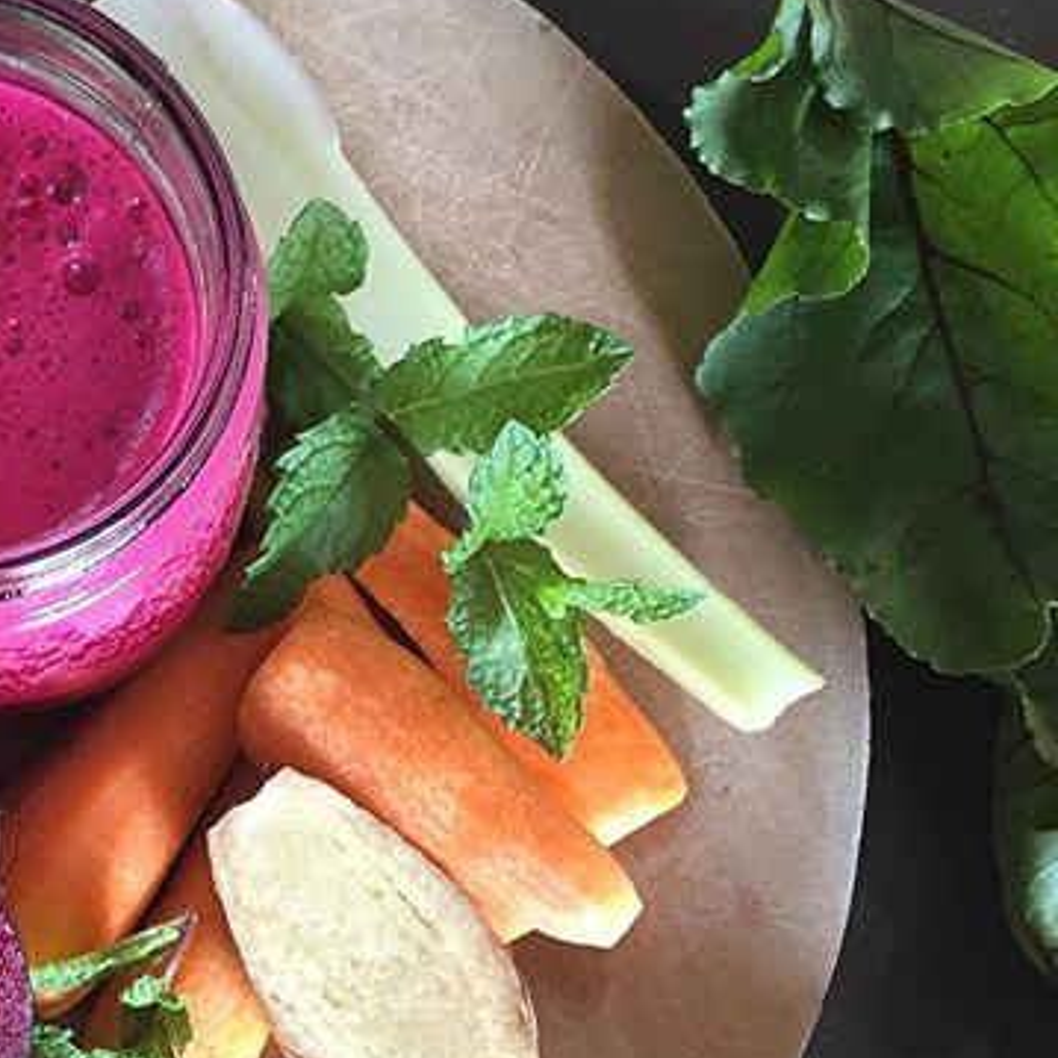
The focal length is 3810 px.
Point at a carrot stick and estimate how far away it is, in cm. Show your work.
Pixel: (125, 791)
Endpoints: (25, 950), (234, 579)
Span in the image = √((234 - 25)² + (950 - 579)²) = 426 px
True span ≈ 5.9 cm
Distance = focal length · true span / span in the image = 3810 · 5.9 / 426 = 52.8 cm
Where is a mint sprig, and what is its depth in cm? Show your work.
Pixel: (393, 455)
Endpoints: (281, 243), (582, 708)
Span in the image = √((582 - 281)² + (708 - 243)²) = 554 px
True span ≈ 7.4 cm
Distance = focal length · true span / span in the image = 3810 · 7.4 / 554 = 50.9 cm
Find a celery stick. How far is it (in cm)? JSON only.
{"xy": [414, 310], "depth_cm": 53.9}
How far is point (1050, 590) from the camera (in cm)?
53.6
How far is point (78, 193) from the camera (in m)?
0.501
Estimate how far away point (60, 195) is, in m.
0.501
